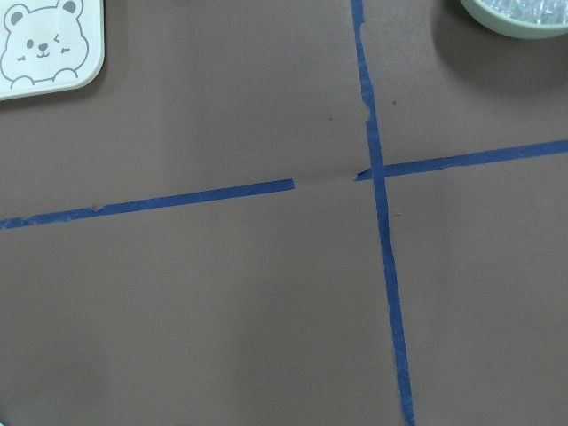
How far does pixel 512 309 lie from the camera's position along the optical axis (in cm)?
32.1

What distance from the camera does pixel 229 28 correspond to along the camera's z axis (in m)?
0.381

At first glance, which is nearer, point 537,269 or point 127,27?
point 537,269

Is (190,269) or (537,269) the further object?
(190,269)

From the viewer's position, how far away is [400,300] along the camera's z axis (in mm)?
337

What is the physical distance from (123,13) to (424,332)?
0.405 m

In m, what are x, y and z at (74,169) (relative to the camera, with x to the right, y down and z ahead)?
(-0.205, -0.042, 0.401)

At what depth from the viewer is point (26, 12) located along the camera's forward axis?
0.421 meters

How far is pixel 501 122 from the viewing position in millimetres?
332

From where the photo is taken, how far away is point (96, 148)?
1.305 ft

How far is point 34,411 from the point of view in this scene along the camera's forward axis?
39.1 cm

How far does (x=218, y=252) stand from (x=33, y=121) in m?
0.237

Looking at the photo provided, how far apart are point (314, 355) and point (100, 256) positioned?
0.718 ft

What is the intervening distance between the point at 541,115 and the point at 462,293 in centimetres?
15.5

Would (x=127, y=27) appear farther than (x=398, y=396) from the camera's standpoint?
Yes

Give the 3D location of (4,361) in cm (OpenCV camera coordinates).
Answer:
(-27.5, 14.8, 40.1)

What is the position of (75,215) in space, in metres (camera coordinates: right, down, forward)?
(-0.203, 0.003, 0.397)

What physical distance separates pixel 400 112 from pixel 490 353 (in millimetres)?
207

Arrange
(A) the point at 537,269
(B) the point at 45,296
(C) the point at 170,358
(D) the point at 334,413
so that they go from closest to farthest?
(A) the point at 537,269, (D) the point at 334,413, (C) the point at 170,358, (B) the point at 45,296

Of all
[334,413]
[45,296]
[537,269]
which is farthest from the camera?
[45,296]

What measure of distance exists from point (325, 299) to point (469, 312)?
11.5 centimetres

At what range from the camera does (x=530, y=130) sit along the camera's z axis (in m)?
0.328

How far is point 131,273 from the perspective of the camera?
38.2cm
